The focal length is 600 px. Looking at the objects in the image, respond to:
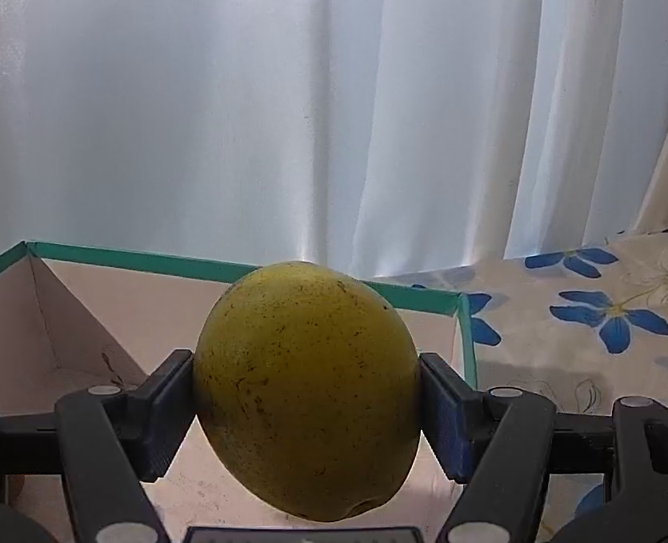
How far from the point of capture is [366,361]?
0.115 m

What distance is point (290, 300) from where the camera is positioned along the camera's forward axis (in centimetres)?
11.8

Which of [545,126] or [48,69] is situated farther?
[545,126]

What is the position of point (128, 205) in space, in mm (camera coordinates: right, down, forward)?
(-163, -51, 454)

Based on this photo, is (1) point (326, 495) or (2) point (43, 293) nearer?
(1) point (326, 495)

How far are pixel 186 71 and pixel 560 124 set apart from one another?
0.316 m

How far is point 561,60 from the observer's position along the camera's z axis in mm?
452

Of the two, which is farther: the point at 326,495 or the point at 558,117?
the point at 558,117

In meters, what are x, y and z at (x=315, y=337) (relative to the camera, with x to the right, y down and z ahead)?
(-0.003, 0.013, 0.114)

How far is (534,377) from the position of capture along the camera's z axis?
1.345ft

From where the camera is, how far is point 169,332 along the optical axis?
0.365 metres

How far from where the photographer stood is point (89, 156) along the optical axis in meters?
0.422

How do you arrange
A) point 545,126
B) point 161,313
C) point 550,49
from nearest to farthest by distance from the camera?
point 161,313 → point 550,49 → point 545,126

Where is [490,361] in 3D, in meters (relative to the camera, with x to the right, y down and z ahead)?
(0.116, 0.068, 0.428)

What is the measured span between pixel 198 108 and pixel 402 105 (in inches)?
6.28

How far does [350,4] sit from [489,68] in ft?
0.406

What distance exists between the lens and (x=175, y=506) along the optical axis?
30.7 cm

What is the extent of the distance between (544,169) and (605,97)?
89 mm

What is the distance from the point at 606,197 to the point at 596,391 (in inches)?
9.80

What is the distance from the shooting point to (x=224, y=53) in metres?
0.412

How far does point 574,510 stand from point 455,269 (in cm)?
28.5

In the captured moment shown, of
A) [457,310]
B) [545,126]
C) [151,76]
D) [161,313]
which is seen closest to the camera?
[457,310]

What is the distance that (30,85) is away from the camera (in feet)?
1.236
